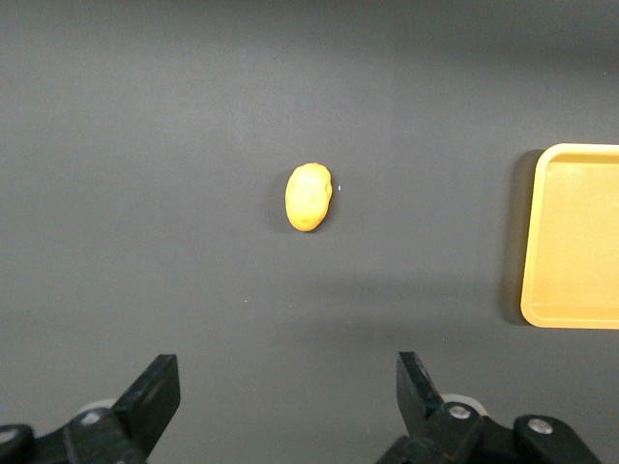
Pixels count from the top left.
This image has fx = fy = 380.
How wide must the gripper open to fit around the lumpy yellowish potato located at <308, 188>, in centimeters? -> roughly 6.0 cm
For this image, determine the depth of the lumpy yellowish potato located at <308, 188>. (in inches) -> roughly 19.3 in
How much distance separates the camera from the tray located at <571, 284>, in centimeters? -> roughly 55.4 cm
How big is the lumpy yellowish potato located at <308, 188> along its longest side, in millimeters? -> roughly 92 mm
